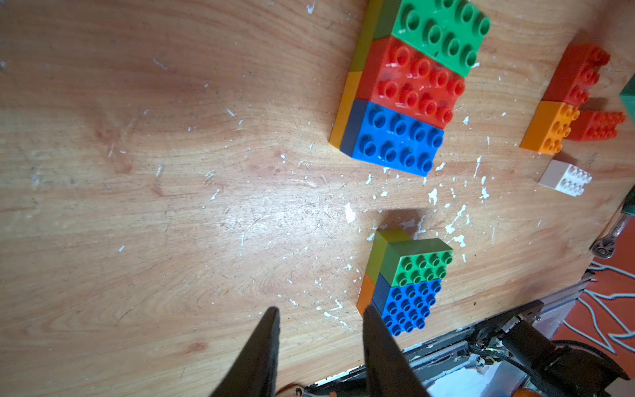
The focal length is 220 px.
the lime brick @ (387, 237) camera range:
0.212 metres.
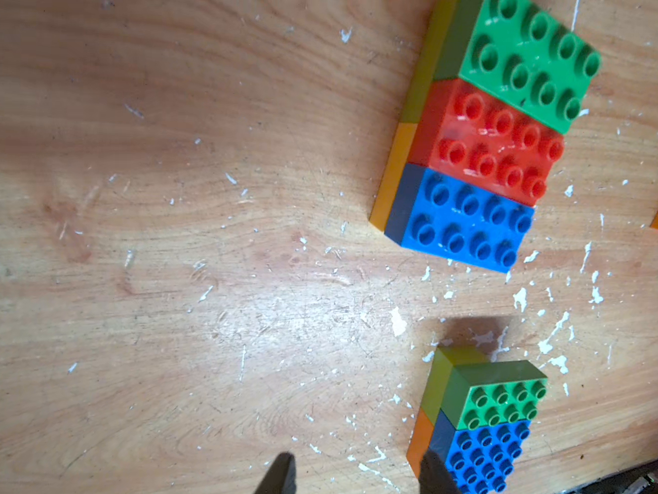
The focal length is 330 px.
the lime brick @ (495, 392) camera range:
0.203 metres.
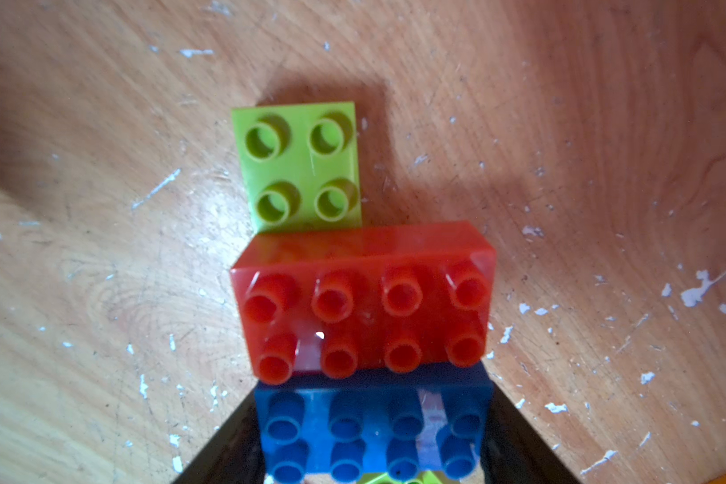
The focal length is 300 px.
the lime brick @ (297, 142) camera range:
0.081 metres.
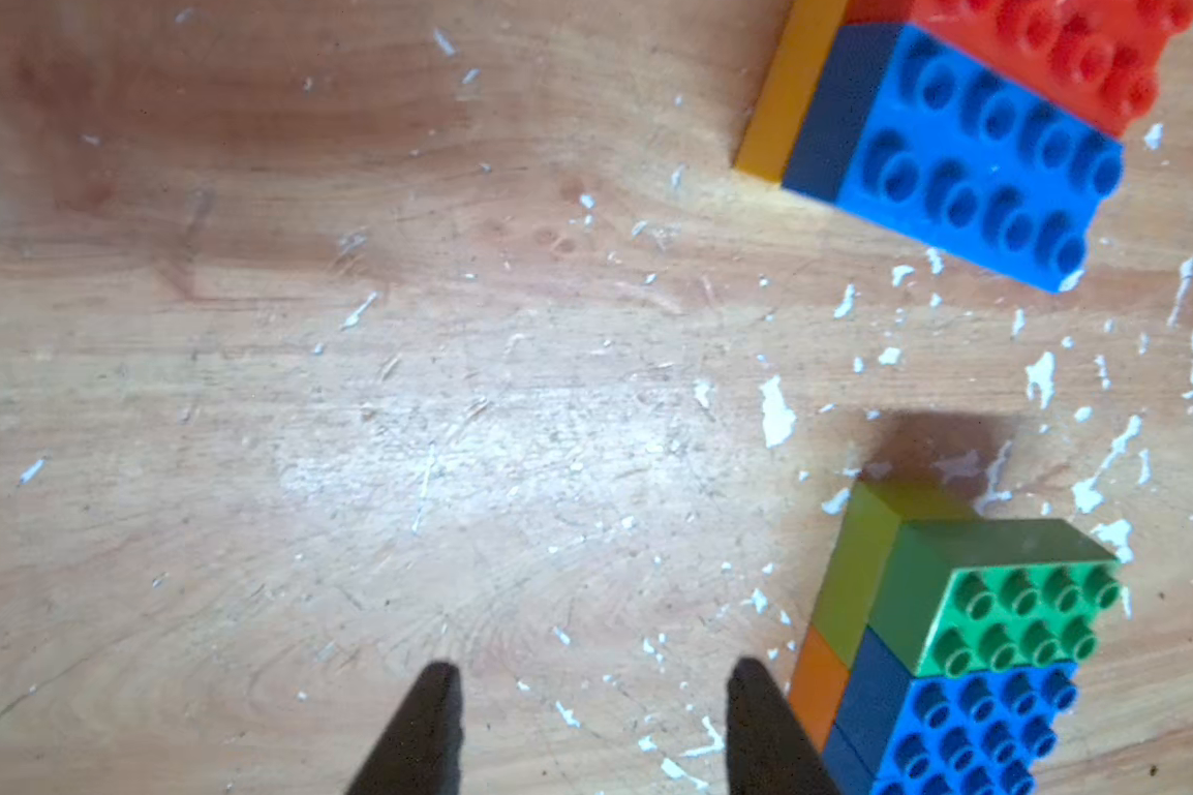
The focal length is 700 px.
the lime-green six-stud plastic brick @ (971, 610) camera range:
0.172 metres.
